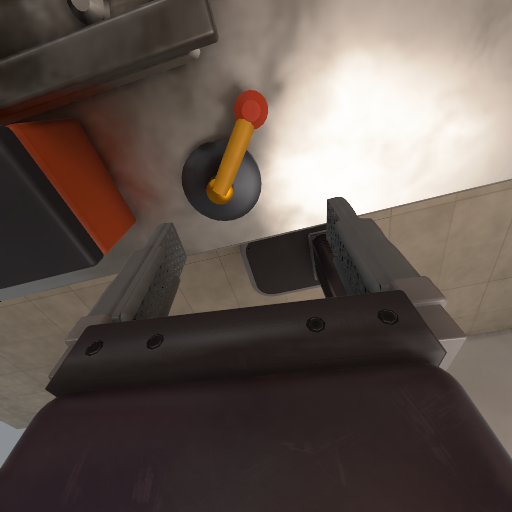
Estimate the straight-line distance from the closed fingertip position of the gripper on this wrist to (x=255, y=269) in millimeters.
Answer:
968

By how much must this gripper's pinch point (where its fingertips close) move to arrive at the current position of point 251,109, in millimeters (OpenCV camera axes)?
(-1, -108, 49)

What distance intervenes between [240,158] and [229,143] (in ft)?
0.053

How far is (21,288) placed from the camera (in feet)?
1.181

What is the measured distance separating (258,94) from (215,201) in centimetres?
10.4

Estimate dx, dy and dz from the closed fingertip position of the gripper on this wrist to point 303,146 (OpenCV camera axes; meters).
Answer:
(0.055, -0.103, 0.107)

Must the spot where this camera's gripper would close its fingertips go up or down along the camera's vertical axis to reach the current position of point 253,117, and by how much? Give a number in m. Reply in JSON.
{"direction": "up", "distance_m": 0.103}

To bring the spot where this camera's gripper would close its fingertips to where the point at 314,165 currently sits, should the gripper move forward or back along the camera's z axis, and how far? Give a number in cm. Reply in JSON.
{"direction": "forward", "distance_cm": 11.8}

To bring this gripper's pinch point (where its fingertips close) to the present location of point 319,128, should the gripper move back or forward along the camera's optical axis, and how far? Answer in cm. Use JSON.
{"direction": "forward", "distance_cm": 9.7}

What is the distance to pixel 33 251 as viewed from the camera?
20.9cm

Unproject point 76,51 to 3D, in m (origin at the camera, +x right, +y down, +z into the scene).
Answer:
(-0.120, -0.137, 0.159)

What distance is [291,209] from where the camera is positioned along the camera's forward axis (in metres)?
0.300

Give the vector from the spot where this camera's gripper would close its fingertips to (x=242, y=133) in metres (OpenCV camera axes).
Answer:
(-0.009, -0.093, 0.059)

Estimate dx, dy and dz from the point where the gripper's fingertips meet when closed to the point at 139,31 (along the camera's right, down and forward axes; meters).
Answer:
(-0.073, -0.129, 0.002)

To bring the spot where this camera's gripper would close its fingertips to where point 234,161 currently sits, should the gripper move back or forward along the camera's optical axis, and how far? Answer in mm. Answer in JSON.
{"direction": "forward", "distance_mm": 72}

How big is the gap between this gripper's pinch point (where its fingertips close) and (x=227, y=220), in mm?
146

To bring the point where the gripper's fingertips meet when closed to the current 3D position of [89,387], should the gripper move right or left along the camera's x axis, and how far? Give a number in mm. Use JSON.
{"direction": "left", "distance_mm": 38}

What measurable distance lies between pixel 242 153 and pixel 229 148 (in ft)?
0.042

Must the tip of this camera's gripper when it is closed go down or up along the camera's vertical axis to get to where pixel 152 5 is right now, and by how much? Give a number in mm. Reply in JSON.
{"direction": "up", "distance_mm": 139}

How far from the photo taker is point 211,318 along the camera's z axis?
68 millimetres
